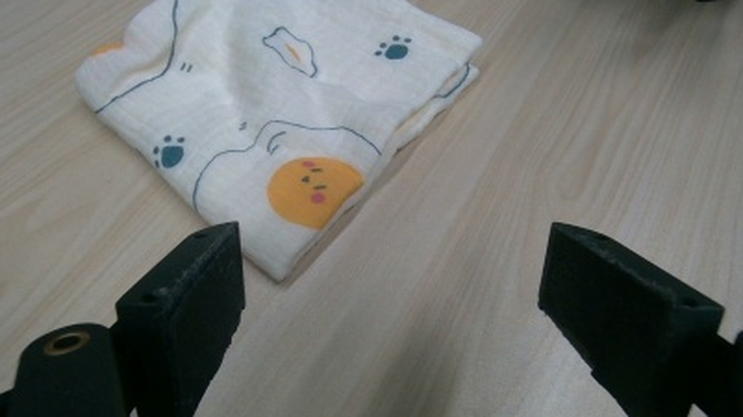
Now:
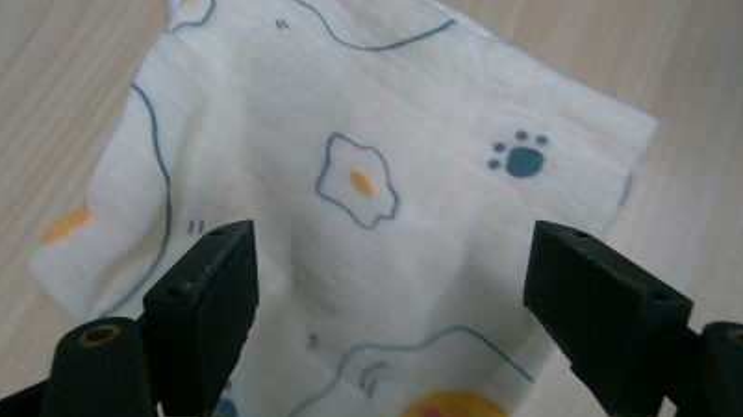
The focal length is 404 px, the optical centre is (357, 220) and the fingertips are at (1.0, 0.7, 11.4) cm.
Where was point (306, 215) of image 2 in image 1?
[253, 53]
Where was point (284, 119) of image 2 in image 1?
[252, 11]
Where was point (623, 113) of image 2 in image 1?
[459, 31]
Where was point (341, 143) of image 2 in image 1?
[285, 33]
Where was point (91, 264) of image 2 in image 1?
[117, 68]
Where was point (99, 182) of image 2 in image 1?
[135, 22]
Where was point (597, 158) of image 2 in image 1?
[441, 52]
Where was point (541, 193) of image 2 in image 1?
[405, 66]
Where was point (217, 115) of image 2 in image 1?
[215, 13]
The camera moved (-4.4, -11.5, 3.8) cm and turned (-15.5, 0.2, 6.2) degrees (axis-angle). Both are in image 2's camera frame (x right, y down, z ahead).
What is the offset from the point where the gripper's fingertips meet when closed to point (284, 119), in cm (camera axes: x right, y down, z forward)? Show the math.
Same point in image 1: (252, 11)
Lens distortion: small
Without the rotation = (252, 11) rotated by (15.5, -0.2, -6.2) degrees = (195, -138)
Parallax in y = -138 - 119 = -257 px
Pixels from centre = -138 - 220 = -358 px
Depth = (focal length × move down - pixels from centre × move ahead) / parallax = (404 × (-11.5) - (-358) × 3.8) / (-257) = (-4646 - (-1360.4)) / (-257) = -3285.6 / (-257) = 12.8 cm
Right of the camera = (x - centre x) × depth / focal length = (284 - 357) × 12.8 / 404 = -2.3 cm
Down from the camera = (y - centre y) × depth / focal length = (119 - 220) × 12.8 / 404 = -3.2 cm
Offset = (right, down, depth) - fingertips = (-2.3, -3.2, 12.8) - (1.0, 0.7, 11.4) = (-3.3, -3.9, 1.4) cm
Between the fingers? no
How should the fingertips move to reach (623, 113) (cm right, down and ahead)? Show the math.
Same point in image 1: (459, 31)
Lens distortion: small
Without the rotation = (459, 31) rotated by (15.5, -0.2, -6.2) degrees = (446, -138)
Parallax in y = -138 - 113 = -251 px
Pixels from centre = -138 - 220 = -358 px
Depth = (focal length × move down - pixels from centre × move ahead) / parallax = (404 × (-11.5) - (-358) × 3.8) / (-251) = (-4646 - (-1360.4)) / (-251) = -3285.6 / (-251) = 13.1 cm
Right of the camera = (x - centre x) × depth / focal length = (623 - 357) × 13.1 / 404 = 8.6 cm
Down from the camera = (y - centre y) × depth / focal length = (113 - 220) × 13.1 / 404 = -3.5 cm
Offset = (right, down, depth) - fingertips = (8.6, -3.5, 13.1) - (1.0, 0.7, 11.4) = (7.6, -4.2, 1.7) cm
Between the fingers? no
